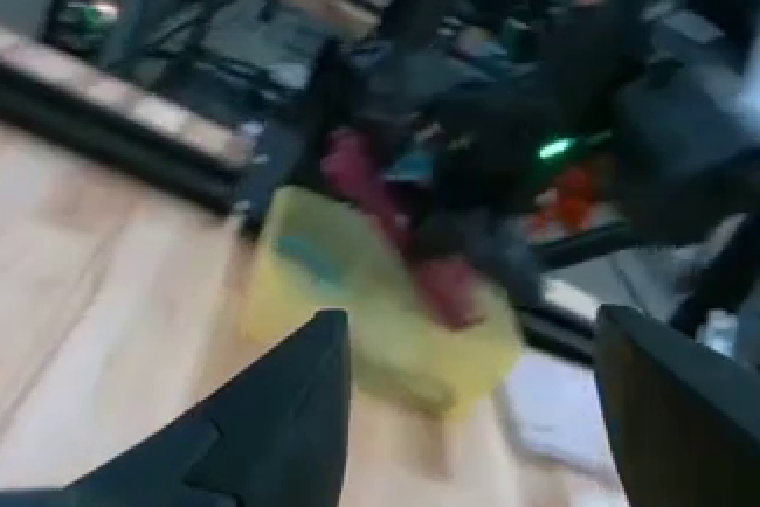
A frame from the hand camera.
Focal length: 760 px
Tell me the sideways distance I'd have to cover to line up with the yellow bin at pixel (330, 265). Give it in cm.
left 6.1
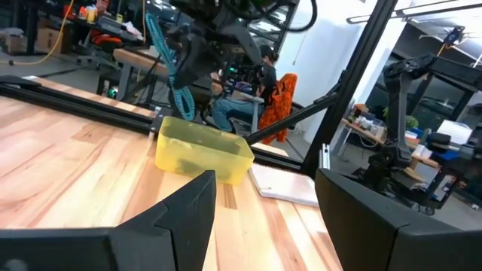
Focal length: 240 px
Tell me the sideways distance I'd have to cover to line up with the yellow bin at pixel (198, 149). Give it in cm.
left 9.1
